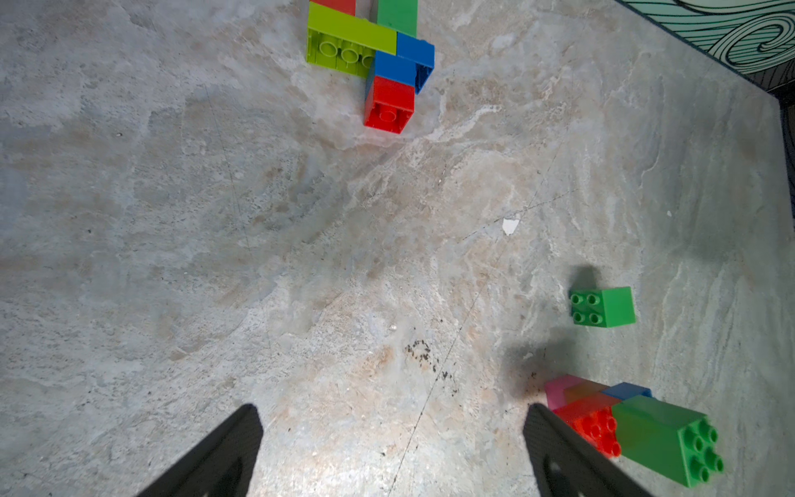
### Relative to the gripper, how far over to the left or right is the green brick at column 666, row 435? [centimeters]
Right: 17.1cm.

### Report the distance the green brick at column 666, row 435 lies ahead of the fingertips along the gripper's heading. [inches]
1.7in.

